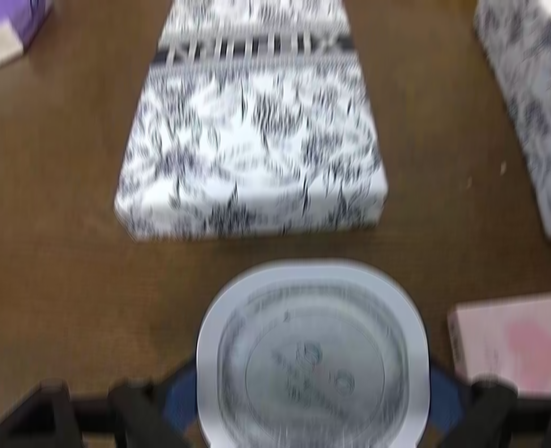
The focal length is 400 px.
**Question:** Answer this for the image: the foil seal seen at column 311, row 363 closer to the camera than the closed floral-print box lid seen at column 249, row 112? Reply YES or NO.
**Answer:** YES

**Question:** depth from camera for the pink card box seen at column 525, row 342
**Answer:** approx. 18.4 cm

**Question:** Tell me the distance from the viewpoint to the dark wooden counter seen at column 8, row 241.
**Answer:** approx. 26.0 cm

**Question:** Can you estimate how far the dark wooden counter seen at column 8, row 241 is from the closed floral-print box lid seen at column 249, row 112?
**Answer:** approx. 20.7 cm

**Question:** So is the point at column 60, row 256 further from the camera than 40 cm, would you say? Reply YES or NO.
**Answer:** NO

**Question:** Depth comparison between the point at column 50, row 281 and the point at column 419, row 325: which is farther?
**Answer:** the point at column 50, row 281

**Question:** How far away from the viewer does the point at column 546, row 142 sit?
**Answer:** approx. 23.2 cm

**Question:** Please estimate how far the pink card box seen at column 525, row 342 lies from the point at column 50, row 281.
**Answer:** approx. 30.0 cm

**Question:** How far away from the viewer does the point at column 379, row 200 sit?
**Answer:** approx. 22.2 cm

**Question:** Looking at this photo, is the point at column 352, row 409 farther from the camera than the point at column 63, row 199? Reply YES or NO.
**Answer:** NO

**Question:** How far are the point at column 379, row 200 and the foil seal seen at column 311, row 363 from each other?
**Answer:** approx. 12.6 cm

